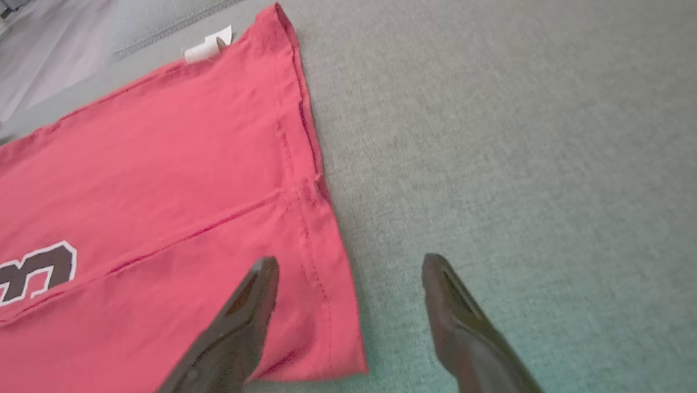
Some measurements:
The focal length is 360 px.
Input: I want to know how far the surface at (207, 121) is from the camera. No need to be exact. Don't use digits.
Output: nine inches
Input: the camera and the surface at (597, 303) less than 2 inches apart?
Output: no
Input: The surface at (641, 28): less than 10 inches from camera?
Output: yes
Input: which one closer to camera, the surface at (670, 168) or the surface at (522, 95)?
Output: the surface at (670, 168)
Input: The surface at (161, 96) or the surface at (588, 156), farther from camera?
Output: the surface at (161, 96)
